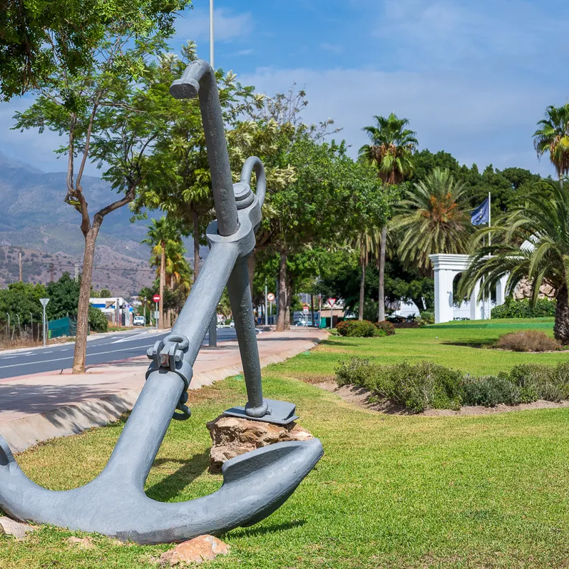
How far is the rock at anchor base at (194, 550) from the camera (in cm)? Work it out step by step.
Edge pixels: (159, 561), (228, 545)
Actual span ≈ 38.2 cm
Apparent span = √((228 − 159)² + (561 − 545)²) = 71 px
Focal length ≈ 810 px
Depth = focal length × actual span ÷ apparent span = 810 × 38.2 ÷ 71 = 435.8 cm
